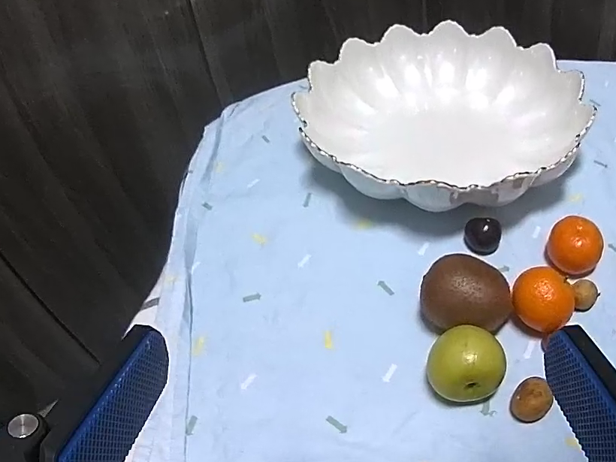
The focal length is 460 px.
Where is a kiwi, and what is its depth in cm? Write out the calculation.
Position in the image: (463, 288)
Endpoints: (420, 291), (510, 293)
Size in the image = √((510 − 420)² + (293 − 291)²) = 90 px
Actual size ≈ 5.9 cm
Depth = focal length × actual size ÷ size in the image = 460 × 5.9 ÷ 90 = 30.2 cm
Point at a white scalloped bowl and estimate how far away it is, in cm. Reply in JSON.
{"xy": [442, 119], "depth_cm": 49.0}
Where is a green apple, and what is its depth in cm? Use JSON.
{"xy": [467, 363], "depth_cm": 24.6}
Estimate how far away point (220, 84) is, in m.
0.63
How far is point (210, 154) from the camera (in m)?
0.47
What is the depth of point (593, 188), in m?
0.39
